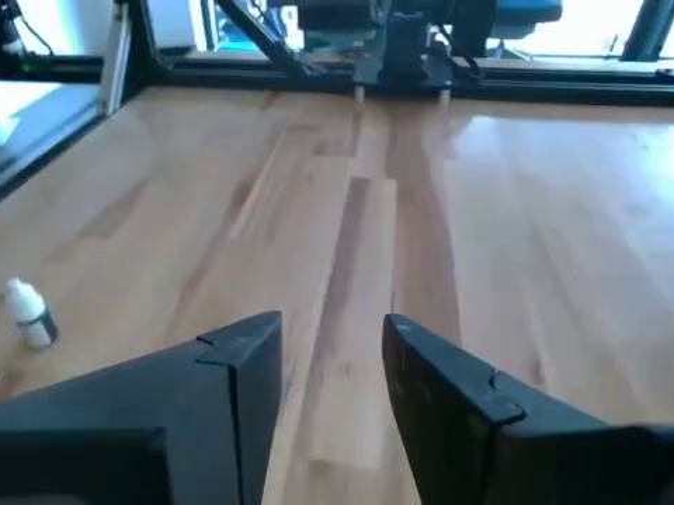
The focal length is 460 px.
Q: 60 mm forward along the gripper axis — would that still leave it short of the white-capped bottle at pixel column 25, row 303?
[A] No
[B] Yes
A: [B] Yes
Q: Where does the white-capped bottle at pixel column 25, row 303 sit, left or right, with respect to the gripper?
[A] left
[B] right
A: [A] left
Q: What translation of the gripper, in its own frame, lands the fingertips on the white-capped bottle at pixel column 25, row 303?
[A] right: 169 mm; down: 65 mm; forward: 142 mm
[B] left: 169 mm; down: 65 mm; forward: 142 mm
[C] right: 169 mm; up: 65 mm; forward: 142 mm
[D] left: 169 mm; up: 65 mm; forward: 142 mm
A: [B] left: 169 mm; down: 65 mm; forward: 142 mm
